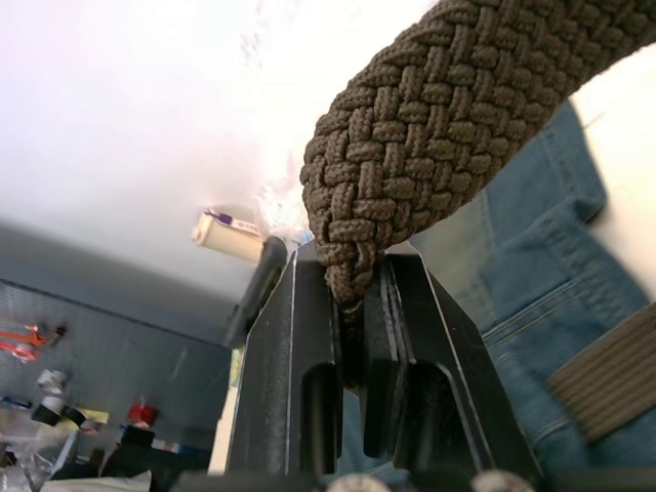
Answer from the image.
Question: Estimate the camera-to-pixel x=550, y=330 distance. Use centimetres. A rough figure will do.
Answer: 22 centimeters.

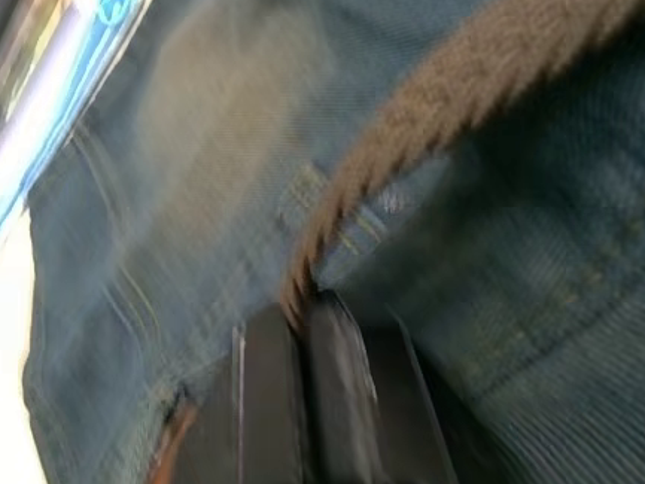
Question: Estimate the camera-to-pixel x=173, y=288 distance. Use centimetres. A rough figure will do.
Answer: 19 centimeters.

